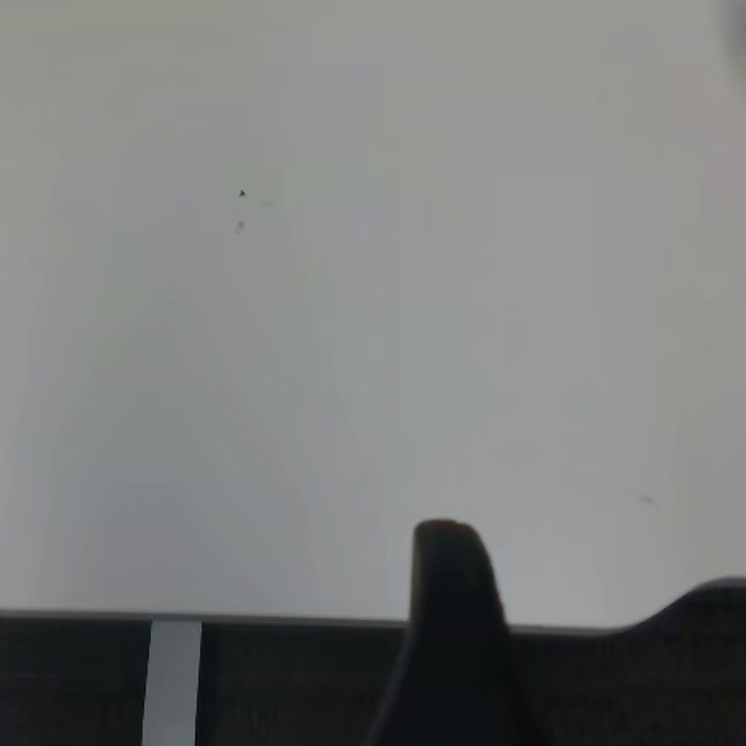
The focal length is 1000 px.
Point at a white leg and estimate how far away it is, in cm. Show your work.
Position in the image: (169, 717)
Edges: (147, 682), (198, 685)
Size in the image = √((198 - 147)² + (685 - 682)²) = 51 px
Physical size ≈ 6.2 cm
Depth = focal length × physical size / size in the image = 1000 × 6.2 / 51 = 121.6 cm
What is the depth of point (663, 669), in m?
1.255
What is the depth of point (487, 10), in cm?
62.1
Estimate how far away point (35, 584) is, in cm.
45.3
